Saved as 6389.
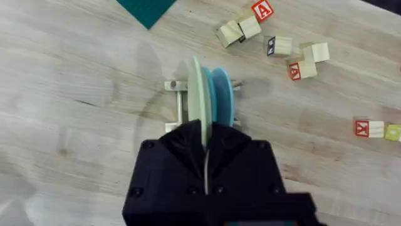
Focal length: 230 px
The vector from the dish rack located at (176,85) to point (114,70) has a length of 104 millimetres.
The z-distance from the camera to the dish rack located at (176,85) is 378 millimetres.
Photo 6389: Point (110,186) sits 374 millimetres from the camera.
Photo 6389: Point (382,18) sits 441 millimetres from the camera.
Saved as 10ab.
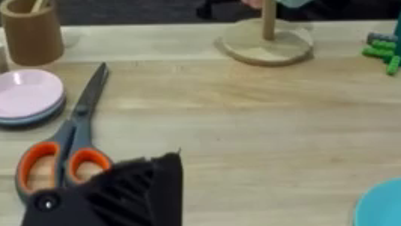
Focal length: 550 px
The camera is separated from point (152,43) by 628 millimetres.
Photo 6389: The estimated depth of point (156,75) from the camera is 382 millimetres.
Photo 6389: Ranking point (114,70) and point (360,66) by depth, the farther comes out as point (360,66).
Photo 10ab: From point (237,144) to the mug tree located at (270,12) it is 181 millimetres.
